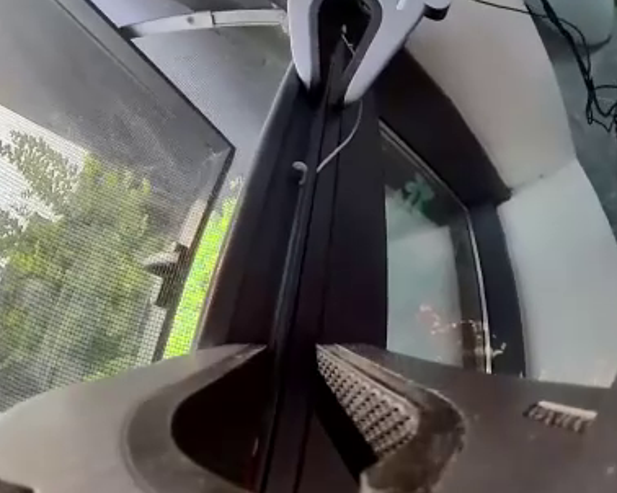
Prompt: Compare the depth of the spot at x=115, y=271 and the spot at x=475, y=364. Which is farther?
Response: spot at x=475, y=364

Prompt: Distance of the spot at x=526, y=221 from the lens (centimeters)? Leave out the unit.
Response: 57.1

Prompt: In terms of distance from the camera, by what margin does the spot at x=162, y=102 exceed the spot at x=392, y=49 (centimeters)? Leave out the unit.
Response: 27.7

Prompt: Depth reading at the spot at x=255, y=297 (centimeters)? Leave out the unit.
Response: 10.6

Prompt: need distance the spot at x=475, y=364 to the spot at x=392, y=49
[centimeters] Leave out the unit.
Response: 71.6

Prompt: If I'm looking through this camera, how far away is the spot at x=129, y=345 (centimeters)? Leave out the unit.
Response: 35.8

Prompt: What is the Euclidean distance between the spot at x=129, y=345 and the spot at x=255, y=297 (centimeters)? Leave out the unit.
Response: 40.7

